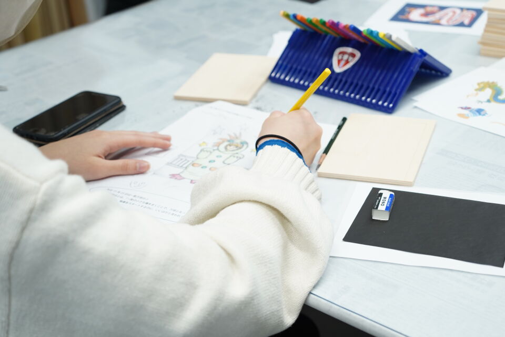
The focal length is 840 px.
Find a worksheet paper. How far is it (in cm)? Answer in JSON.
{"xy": [191, 158], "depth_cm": 94.2}
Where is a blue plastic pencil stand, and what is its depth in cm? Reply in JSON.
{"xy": [352, 68], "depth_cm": 104.8}
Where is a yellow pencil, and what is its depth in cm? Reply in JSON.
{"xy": [311, 90], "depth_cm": 92.5}
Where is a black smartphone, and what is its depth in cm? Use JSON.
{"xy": [70, 117], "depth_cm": 102.7}
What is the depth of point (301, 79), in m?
1.074
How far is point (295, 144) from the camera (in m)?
0.880
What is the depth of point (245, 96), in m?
1.058
